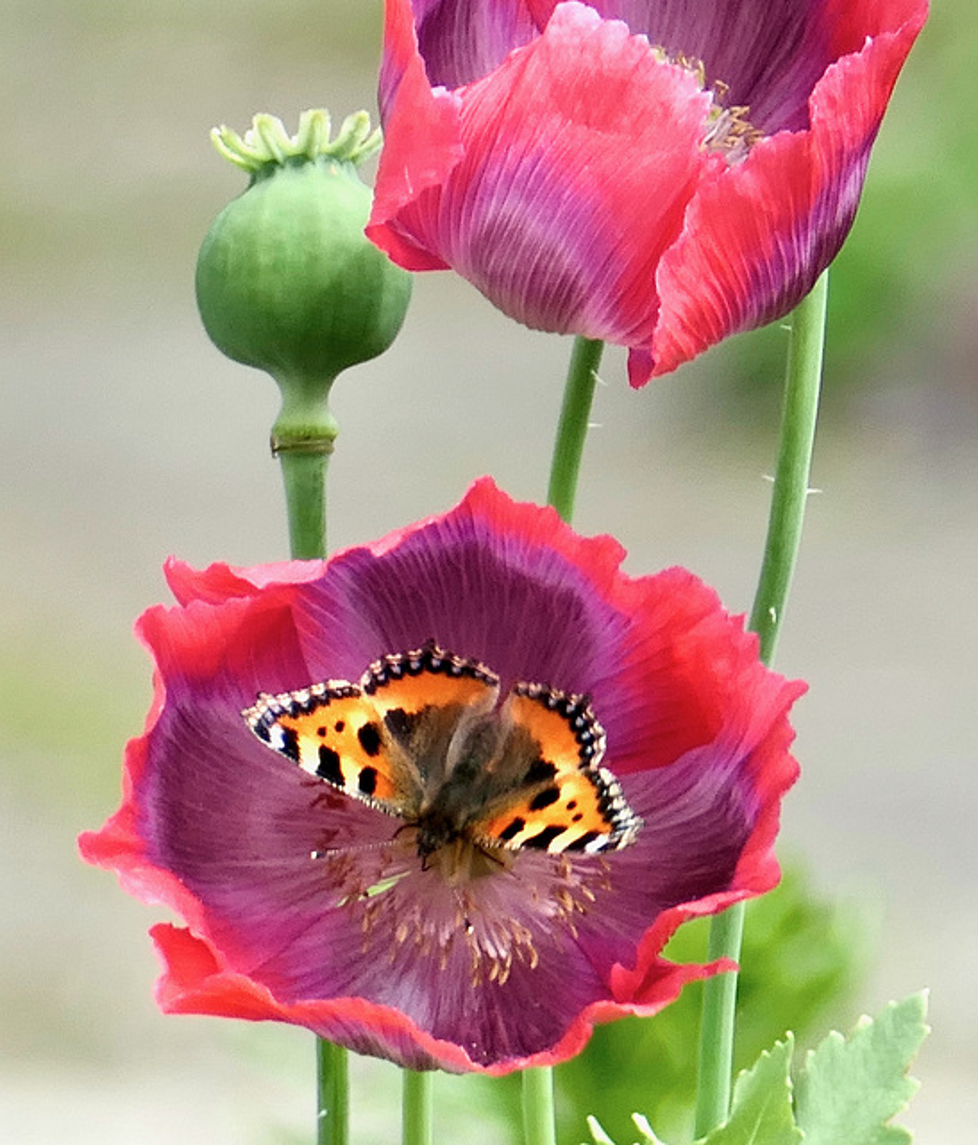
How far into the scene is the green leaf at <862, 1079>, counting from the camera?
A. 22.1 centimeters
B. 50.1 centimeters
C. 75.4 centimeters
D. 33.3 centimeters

D.

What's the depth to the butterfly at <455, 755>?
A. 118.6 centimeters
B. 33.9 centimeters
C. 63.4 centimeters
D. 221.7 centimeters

B.

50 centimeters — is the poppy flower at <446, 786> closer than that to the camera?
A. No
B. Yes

B.

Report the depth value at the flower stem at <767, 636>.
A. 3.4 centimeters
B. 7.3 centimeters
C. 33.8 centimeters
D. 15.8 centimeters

C.

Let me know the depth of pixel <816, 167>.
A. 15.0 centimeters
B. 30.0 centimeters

B.

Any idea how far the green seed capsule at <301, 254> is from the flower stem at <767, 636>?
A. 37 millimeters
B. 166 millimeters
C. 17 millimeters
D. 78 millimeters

D.

